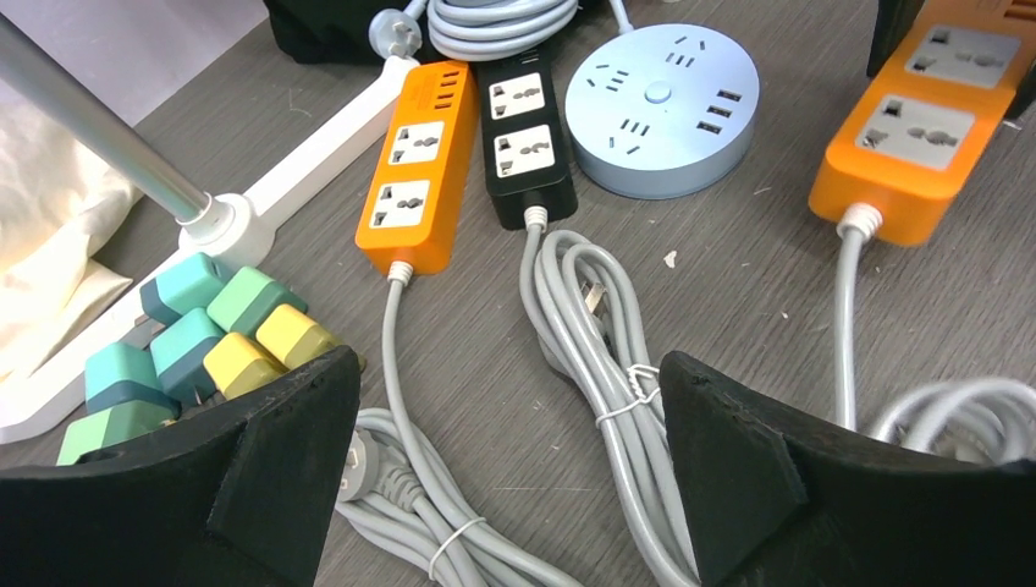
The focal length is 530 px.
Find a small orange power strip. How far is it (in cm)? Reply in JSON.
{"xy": [911, 140], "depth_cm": 21.0}
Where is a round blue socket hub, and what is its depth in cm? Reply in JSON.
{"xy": [663, 88], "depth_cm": 29.8}
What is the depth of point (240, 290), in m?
0.32
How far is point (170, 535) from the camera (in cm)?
6.7
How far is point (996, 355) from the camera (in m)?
0.22
